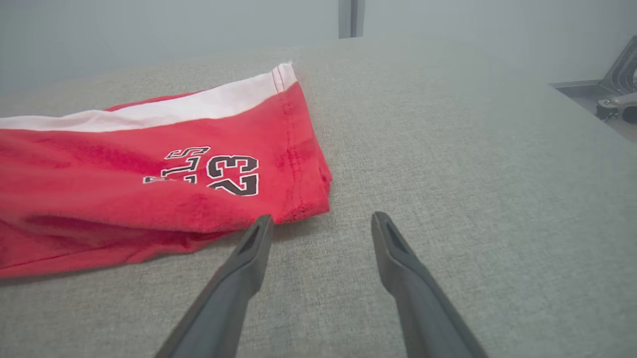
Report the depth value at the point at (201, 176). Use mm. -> 142 millimeters
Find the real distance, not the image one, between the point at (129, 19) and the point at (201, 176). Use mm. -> 638 millimeters
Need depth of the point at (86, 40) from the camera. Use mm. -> 531 millimeters
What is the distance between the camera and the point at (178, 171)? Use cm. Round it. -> 15 centimeters
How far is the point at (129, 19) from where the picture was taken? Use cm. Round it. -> 52 centimeters
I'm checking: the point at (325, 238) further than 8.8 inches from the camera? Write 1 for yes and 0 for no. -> 0
